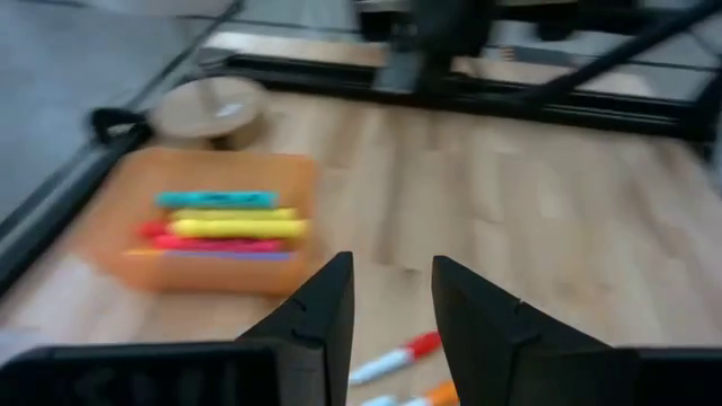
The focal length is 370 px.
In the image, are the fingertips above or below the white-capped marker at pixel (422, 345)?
Above.

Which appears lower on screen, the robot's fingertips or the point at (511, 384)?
The point at (511, 384).

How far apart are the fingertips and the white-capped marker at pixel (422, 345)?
21.1 cm.

